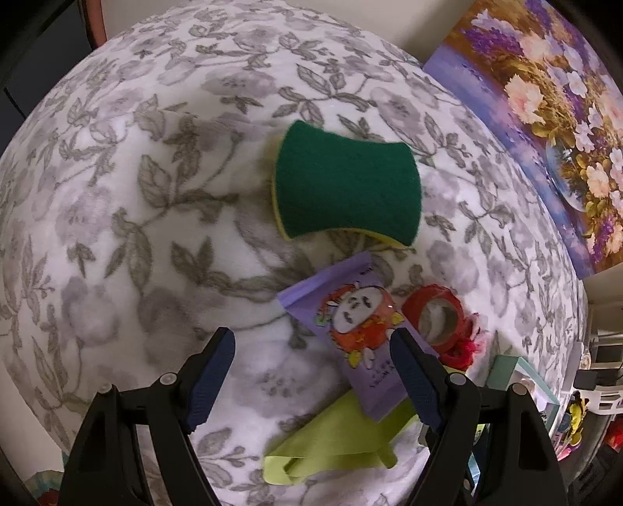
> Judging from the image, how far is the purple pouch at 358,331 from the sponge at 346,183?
~87 mm.
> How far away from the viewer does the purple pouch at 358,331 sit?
~131 mm.
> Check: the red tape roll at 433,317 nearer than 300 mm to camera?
Yes.
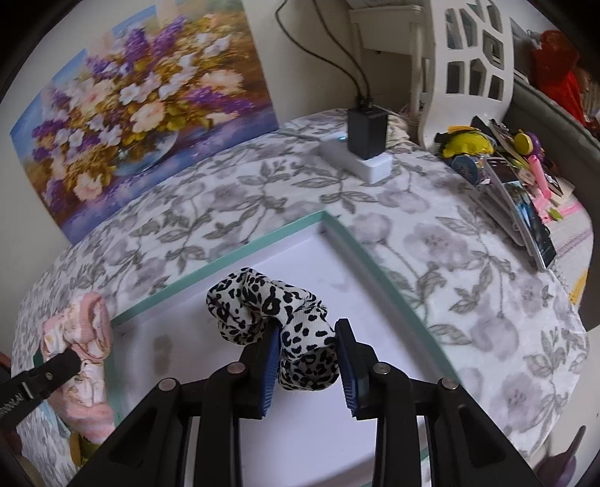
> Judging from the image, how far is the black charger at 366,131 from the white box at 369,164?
~47 mm.
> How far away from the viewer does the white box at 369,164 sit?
~277 mm.
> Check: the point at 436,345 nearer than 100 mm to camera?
No.
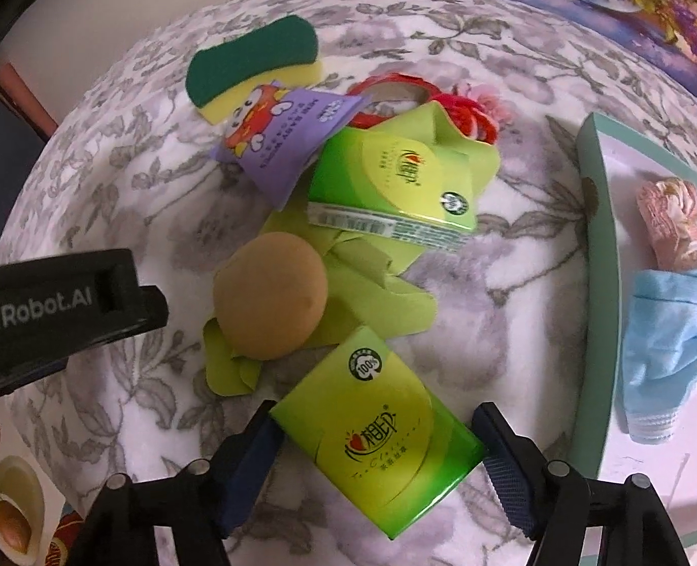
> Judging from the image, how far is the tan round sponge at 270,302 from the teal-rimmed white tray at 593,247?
~147 mm.
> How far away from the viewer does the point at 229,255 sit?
~152 mm.
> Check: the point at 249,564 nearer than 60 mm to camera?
No.
